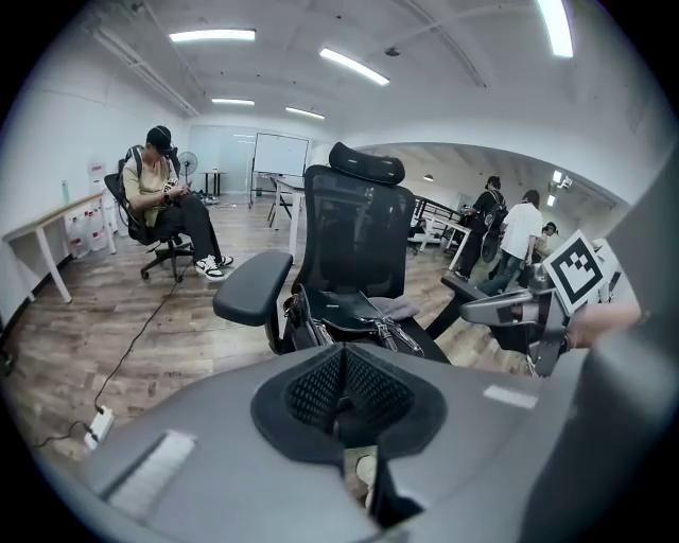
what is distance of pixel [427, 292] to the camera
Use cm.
168.0cm
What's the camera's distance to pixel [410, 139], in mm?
2642mm
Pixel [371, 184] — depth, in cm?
65.5cm
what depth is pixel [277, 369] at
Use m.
0.071m
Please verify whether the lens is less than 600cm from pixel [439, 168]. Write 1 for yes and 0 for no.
1
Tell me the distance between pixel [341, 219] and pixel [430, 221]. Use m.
2.705m
